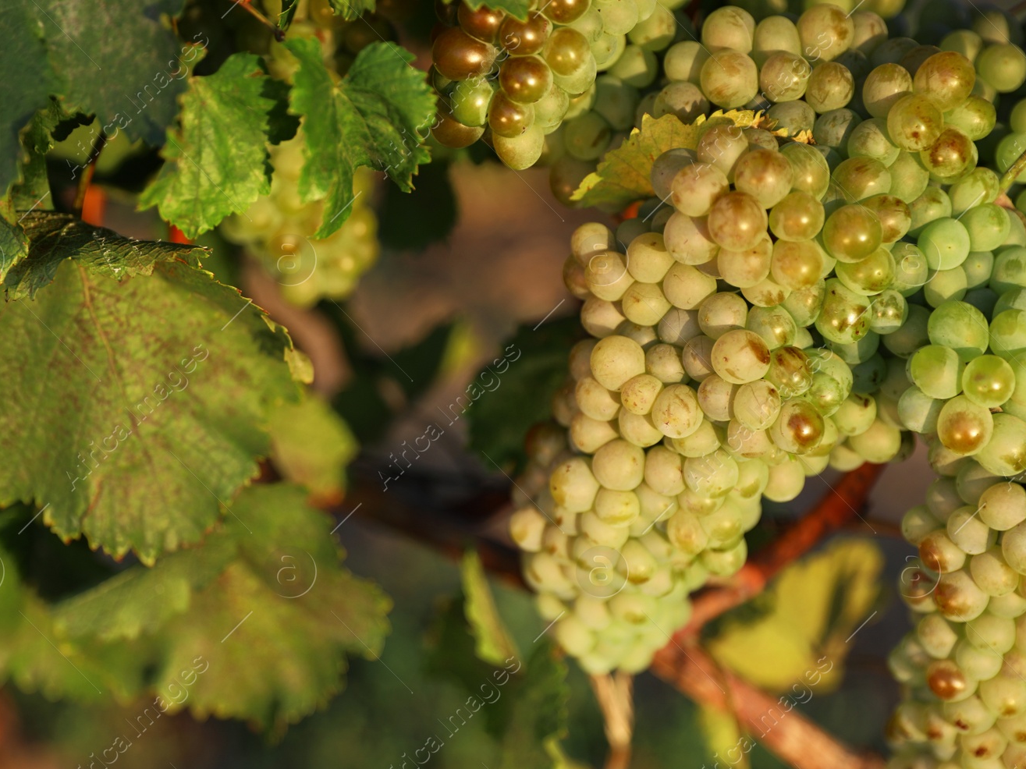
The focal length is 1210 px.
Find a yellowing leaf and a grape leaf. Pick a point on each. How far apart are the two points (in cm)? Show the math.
Yellowing leaf: at (650, 147), depth ≈ 29.8 cm
Grape leaf: at (107, 402), depth ≈ 32.1 cm
Offset across the image ≈ 15.4 cm
Depth offset = 32.1 - 29.8 = 2.3 cm
Distance = sqrt(offset across the image^2 + depth offset^2) = sqrt(15.4^2 + 2.3^2) = 15.6 cm
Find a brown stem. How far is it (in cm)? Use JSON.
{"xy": [786, 548], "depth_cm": 38.5}
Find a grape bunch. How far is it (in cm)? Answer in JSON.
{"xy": [296, 230], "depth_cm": 40.3}
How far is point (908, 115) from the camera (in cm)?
28.3
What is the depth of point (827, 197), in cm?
29.2
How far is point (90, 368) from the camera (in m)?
0.32
